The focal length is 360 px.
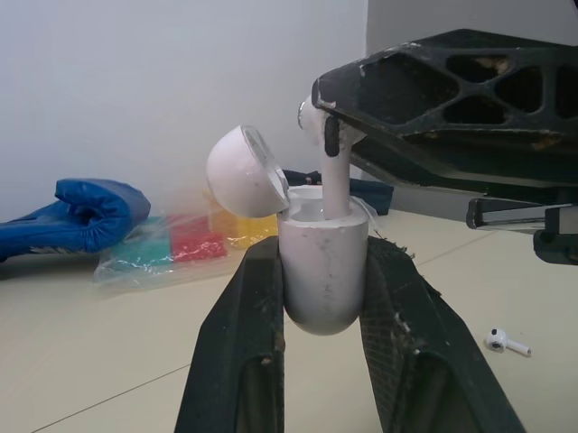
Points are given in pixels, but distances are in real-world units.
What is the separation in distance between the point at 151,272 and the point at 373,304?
0.37 m

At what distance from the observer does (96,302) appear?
33.3 centimetres

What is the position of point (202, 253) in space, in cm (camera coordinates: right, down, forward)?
(-11.2, 4.5, 44.4)

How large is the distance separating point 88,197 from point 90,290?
0.16m

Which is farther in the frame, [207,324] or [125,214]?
[125,214]

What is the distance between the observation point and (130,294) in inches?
13.58

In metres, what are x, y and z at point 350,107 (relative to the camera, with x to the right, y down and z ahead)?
(0.011, -0.020, 0.062)

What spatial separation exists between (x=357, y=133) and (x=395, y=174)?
0.088 feet

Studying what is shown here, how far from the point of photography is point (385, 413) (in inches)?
2.65

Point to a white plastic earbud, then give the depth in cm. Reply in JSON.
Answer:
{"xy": [334, 184], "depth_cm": 7.3}

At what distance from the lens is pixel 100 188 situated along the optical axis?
46.8 cm

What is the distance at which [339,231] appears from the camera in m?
0.07

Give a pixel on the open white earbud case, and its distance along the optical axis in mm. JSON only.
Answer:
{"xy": [323, 290], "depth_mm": 76}

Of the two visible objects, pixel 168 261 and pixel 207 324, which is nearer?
pixel 207 324

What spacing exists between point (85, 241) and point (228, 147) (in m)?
0.47

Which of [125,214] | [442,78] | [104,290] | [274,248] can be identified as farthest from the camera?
[125,214]

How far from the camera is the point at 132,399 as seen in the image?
20.4 cm

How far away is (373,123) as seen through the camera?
0.06 metres

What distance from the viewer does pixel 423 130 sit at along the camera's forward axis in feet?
0.20
